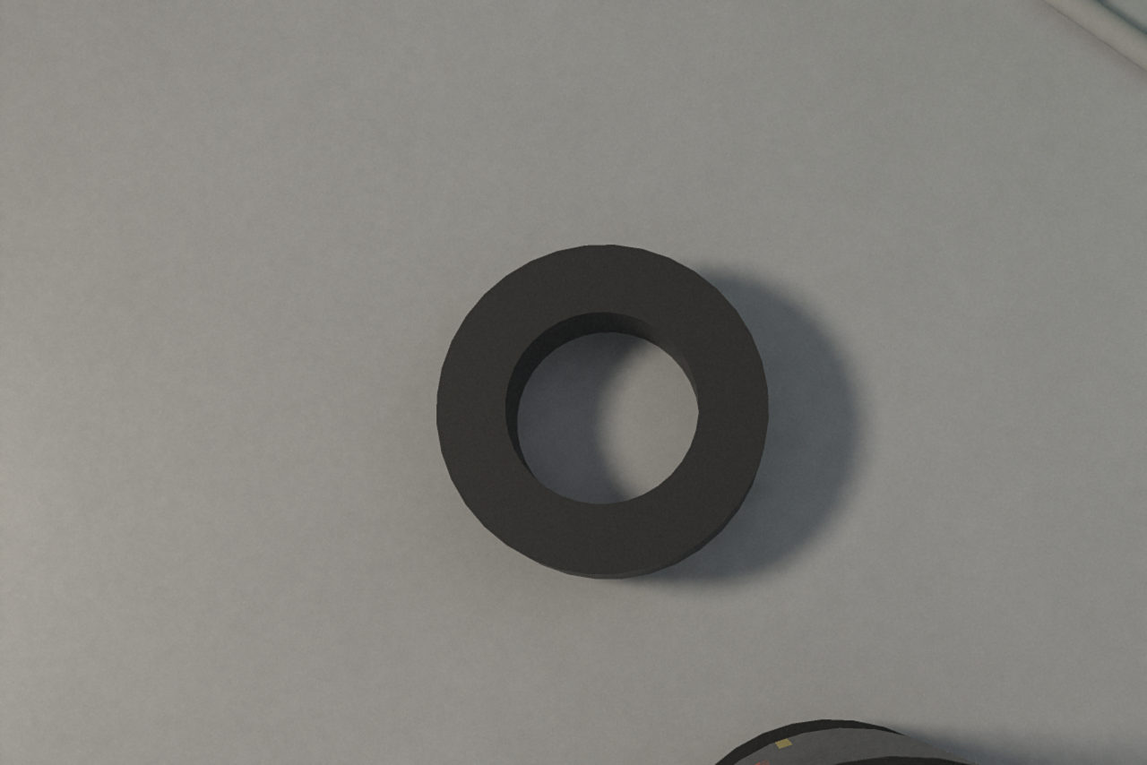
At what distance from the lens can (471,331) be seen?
29.9 centimetres

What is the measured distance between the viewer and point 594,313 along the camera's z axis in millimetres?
299

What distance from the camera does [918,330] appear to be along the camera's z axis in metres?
0.312

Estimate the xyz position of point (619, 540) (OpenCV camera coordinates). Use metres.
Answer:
(0.008, 0.026, 0.292)

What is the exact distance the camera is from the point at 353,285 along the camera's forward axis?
32.1 centimetres

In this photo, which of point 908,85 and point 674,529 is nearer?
point 674,529

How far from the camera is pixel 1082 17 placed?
0.314 m

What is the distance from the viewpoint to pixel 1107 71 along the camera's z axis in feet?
1.040

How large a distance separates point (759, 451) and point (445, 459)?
52 millimetres

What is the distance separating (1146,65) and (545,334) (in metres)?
0.115

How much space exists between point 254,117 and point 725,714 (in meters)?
0.136

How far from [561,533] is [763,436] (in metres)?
0.037

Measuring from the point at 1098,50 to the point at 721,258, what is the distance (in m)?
0.076

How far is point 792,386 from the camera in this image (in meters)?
0.313

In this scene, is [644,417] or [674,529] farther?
[644,417]

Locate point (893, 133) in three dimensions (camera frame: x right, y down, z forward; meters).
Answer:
(0.057, -0.044, 0.318)

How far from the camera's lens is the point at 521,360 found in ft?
0.987

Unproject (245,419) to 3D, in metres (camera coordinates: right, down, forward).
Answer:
(-0.059, 0.007, 0.319)

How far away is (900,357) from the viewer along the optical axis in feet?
1.024
